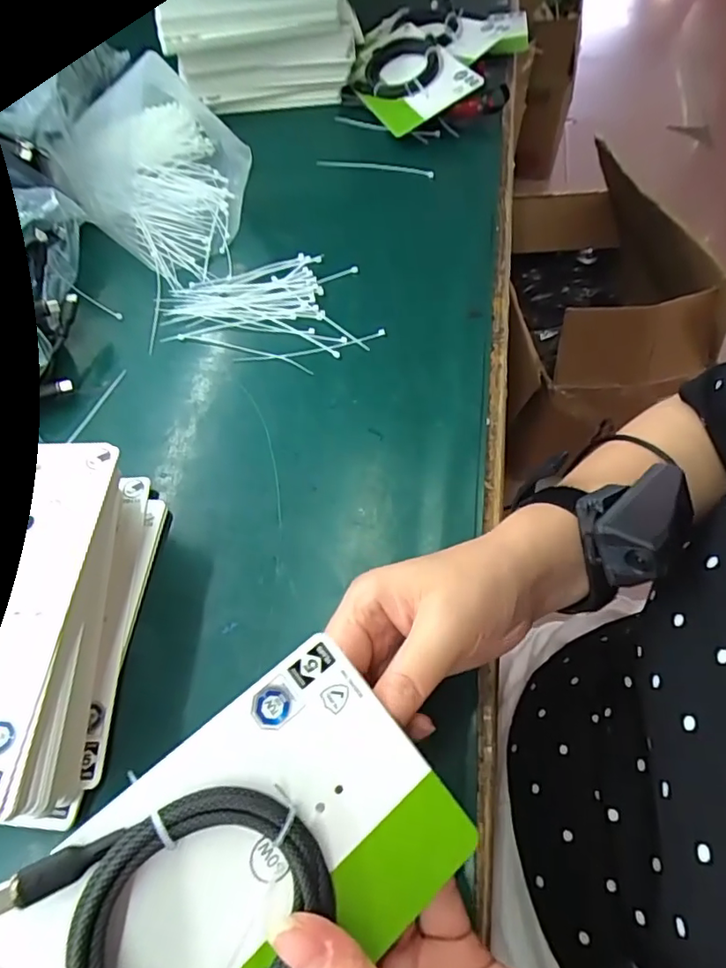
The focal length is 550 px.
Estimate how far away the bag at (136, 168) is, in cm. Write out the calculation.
Edge pixels: (90, 104), (228, 248)
Physical span ≈ 17.7 cm
Apparent span = sqrt((228 - 90)^2 + (248 - 104)^2) = 199 px
Distance from the camera = focal length * physical span / apparent span = 550 * 17.7 / 199 = 48.9 cm
